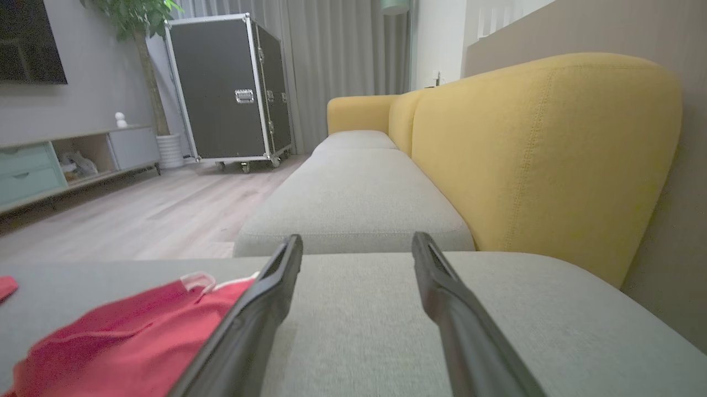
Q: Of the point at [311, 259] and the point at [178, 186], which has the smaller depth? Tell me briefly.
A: Should be the point at [311, 259].
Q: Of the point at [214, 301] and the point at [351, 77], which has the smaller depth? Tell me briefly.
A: Should be the point at [214, 301].
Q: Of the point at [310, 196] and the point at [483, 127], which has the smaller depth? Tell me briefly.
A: Should be the point at [483, 127].
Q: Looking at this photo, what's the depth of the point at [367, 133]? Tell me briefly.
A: Close to 235.4 centimeters.
